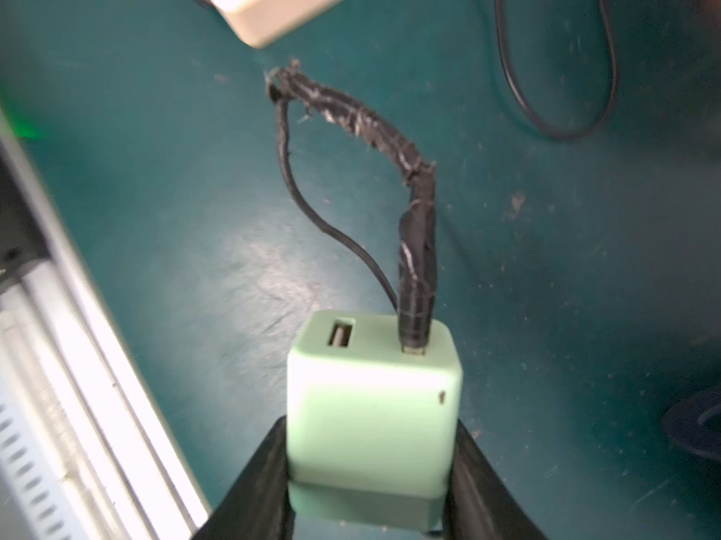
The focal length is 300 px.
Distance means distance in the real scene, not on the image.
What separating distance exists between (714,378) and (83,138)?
0.403 m

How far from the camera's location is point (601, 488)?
171 mm

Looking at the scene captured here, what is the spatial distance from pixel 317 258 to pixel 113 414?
17.4 centimetres

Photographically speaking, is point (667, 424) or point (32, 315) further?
point (32, 315)

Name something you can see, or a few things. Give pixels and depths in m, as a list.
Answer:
- green adapter [373, 420]: 0.072 m

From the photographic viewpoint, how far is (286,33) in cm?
18.5

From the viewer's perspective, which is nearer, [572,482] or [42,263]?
[572,482]

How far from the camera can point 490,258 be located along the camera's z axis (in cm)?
17.5

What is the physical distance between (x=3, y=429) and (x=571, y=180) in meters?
0.406

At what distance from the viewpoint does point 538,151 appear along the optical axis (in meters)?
0.170

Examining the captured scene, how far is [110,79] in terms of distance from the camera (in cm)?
20.0

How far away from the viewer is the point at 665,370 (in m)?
0.165

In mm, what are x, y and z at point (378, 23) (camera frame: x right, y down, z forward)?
(11, -137, 178)

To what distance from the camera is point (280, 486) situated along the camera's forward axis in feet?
0.256

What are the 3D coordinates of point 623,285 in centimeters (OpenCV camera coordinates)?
(14.3, 0.8, 16.6)

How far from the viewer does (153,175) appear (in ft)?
0.652

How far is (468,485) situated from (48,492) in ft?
0.977

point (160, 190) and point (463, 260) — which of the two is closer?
point (463, 260)
